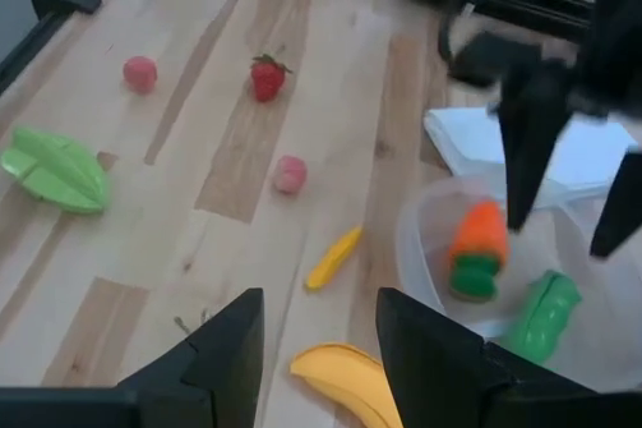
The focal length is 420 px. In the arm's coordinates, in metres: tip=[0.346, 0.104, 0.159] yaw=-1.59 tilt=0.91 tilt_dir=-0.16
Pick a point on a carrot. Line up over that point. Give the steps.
Carrot: at (479, 249)
Spot straight below the gripper: (249, 405)
Error right in the picture ~ 0.160 m
Error up in the picture ~ 0.103 m
Picture right, in the arm's axes = (cos(yaw), sin(yaw)) = (cos(-1.59), sin(-1.59)) = (-0.019, -1.000)
Picture up, in the arm's axes = (-sin(yaw), cos(yaw)) = (1.000, -0.019)
Move = error right * picture right + error up * picture up = 0.160 * (-0.019, -1.000) + 0.103 * (1.000, -0.019) = (0.100, -0.162) m
Goal = tip + move = (0.346, 0.104) + (0.100, -0.162) = (0.446, -0.058) m
Distance to move = sqrt(0.100**2 + (-0.162)**2) = 0.190 m
Lined up already (within 0.02 m)? 0.190 >= 0.02, so no
